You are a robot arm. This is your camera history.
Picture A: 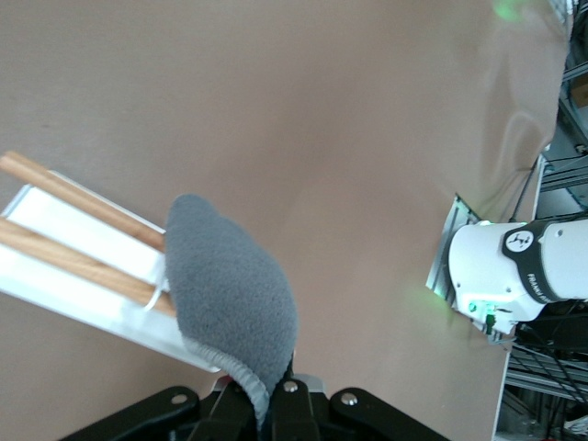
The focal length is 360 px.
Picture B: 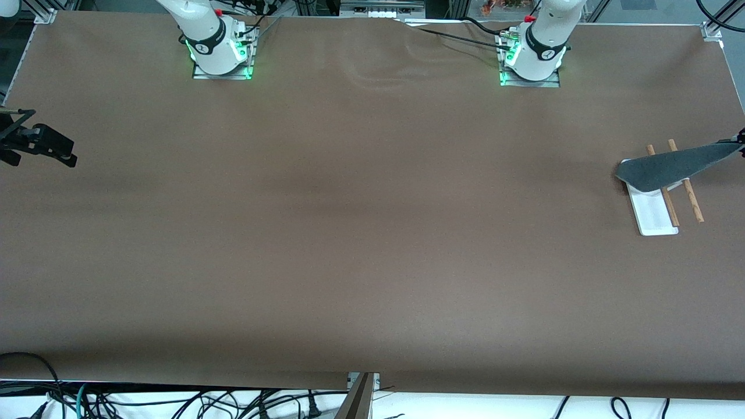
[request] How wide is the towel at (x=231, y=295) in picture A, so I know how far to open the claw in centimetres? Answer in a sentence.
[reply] Edge to edge, the towel at (x=231, y=295) in picture A spans 5.1 centimetres.
